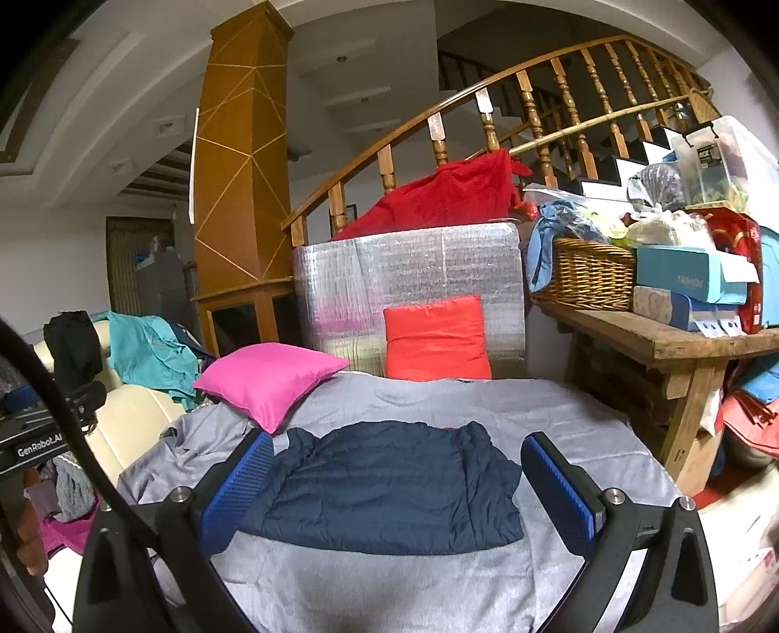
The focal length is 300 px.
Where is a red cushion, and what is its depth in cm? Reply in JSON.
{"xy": [434, 341], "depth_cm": 114.1}
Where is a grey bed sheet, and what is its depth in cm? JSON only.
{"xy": [287, 587], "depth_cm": 30.2}
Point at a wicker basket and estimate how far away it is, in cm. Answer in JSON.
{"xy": [593, 275], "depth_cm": 71.8}
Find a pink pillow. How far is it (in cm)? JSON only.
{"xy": [261, 379], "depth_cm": 80.1}
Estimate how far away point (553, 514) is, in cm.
7.7
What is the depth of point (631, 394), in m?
0.793
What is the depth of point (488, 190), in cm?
110.9
